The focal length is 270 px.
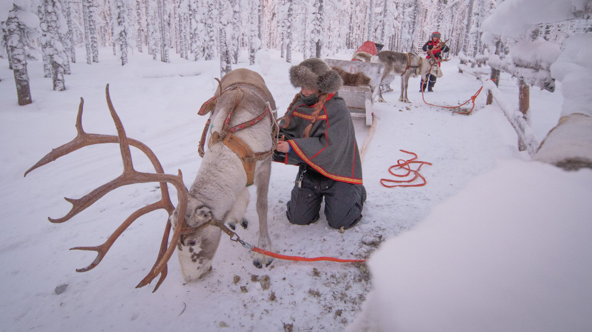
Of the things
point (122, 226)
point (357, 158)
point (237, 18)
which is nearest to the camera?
point (122, 226)

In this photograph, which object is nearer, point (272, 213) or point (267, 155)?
point (267, 155)

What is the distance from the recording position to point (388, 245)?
47.8 inches

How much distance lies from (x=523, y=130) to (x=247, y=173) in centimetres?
306

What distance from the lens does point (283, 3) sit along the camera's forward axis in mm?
22339

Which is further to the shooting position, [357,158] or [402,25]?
[402,25]

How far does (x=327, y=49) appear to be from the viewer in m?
42.3

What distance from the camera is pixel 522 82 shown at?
11.2ft

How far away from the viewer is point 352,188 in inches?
124

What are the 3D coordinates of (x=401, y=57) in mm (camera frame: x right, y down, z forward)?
(4068, -4180, 10340)

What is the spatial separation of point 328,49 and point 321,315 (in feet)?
150

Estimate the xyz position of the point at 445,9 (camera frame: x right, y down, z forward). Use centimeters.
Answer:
(1818, -1905, 3261)

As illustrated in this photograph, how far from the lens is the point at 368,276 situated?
252cm

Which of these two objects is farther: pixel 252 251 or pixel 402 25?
pixel 402 25

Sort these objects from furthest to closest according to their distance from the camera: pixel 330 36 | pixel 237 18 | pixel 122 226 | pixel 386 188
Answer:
pixel 330 36 → pixel 237 18 → pixel 386 188 → pixel 122 226

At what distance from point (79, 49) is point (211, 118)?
5027 cm

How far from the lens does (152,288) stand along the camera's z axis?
2440mm

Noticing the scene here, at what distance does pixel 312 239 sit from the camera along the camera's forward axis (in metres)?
3.10

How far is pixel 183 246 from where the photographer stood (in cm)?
220

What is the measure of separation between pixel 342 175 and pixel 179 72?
15.5 metres

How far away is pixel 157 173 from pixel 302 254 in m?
1.64

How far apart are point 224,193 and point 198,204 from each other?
0.77ft

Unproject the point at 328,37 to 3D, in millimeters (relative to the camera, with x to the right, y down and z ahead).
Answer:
(5234, -20487, 42676)
